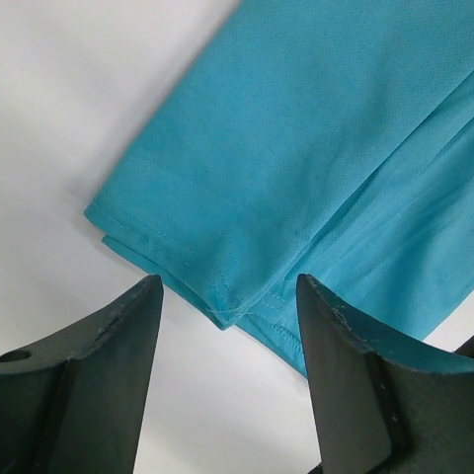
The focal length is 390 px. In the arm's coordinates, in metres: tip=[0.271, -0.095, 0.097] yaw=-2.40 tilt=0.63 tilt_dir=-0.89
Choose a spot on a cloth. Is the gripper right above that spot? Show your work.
Cloth: pixel (353, 143)
Where the gripper would land: (224, 237)
Error right in the image ≈ 0.073 m
Error up in the image ≈ 0.052 m
Image right, in the arm's axes = (cos(yaw), sin(yaw)) = (cos(-2.40), sin(-2.40)) = (-0.737, -0.675)
Image up, in the arm's axes = (-sin(yaw), cos(yaw)) = (0.675, -0.737)
Move = error right * image right + error up * image up = 0.073 * (-0.737, -0.675) + 0.052 * (0.675, -0.737) = (-0.019, -0.088) m
Goal = tip + move = (0.271, -0.095) + (-0.019, -0.088) = (0.252, -0.183) m
Distance to move = sqrt((-0.019)^2 + (-0.088)^2) = 0.090 m
Lined up (within 0.02 m)? 0.090 >= 0.02, so no
